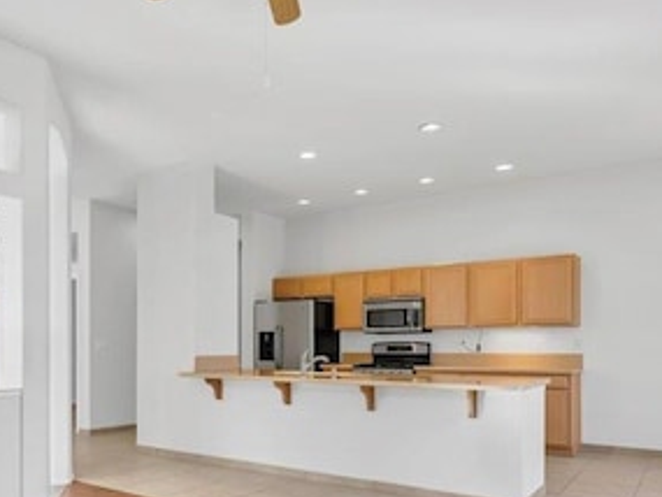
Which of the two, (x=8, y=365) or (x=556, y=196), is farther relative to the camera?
(x=556, y=196)

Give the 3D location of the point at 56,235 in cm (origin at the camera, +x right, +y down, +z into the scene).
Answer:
(-224, -11, 466)

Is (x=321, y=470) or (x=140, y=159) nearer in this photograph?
(x=321, y=470)

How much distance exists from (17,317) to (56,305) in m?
1.07

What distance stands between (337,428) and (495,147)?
311 cm

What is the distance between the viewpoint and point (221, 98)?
476cm

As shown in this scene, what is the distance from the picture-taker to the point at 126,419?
7774 mm

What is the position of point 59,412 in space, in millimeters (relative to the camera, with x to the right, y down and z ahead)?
(-2290, 1370, 4637)

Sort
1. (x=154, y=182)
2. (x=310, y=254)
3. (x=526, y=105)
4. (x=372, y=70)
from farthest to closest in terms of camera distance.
(x=310, y=254)
(x=154, y=182)
(x=526, y=105)
(x=372, y=70)

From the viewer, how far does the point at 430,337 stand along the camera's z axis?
7.92 m

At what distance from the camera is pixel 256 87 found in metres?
4.62

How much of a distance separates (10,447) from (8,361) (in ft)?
1.85

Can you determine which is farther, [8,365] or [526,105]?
[526,105]

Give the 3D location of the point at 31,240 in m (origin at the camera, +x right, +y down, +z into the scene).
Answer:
(-1.97, -0.06, 3.73)

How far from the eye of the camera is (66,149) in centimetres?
477

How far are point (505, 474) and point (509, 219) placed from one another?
3.89m

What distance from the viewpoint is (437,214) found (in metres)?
8.14

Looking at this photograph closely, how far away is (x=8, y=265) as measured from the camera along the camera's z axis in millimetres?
3665

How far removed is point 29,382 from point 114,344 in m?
4.18

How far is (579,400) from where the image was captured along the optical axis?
7.04 metres

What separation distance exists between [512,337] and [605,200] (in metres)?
1.72

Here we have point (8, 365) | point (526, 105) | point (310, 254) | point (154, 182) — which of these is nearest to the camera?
point (8, 365)

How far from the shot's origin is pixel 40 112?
3858 millimetres
